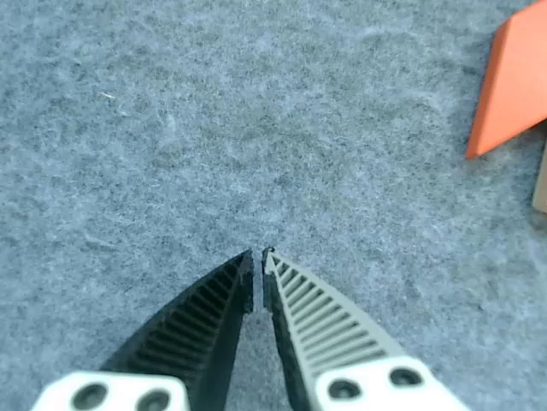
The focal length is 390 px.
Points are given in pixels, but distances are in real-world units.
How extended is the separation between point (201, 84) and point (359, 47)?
58 mm

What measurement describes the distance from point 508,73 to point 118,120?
13.4cm

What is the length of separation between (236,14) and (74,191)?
0.09 meters

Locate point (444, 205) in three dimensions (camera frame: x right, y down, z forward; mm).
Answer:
(59, 0, 133)

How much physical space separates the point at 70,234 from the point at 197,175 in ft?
0.16

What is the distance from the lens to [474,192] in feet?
0.44

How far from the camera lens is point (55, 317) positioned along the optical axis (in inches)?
5.37

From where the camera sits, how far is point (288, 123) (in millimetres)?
137

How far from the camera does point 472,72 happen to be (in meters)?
0.14

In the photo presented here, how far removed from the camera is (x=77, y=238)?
0.452 feet

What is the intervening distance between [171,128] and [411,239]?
9.3 centimetres

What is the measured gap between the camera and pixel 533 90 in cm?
12.4

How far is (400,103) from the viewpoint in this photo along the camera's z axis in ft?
0.45

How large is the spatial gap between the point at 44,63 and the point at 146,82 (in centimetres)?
3.9

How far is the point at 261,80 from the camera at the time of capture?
139 mm

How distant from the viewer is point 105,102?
14.1 centimetres

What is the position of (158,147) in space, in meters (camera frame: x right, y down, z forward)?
(-0.041, -0.021, 0.139)

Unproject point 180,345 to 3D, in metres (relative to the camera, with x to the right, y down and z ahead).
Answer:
(-0.021, 0.031, 0.087)
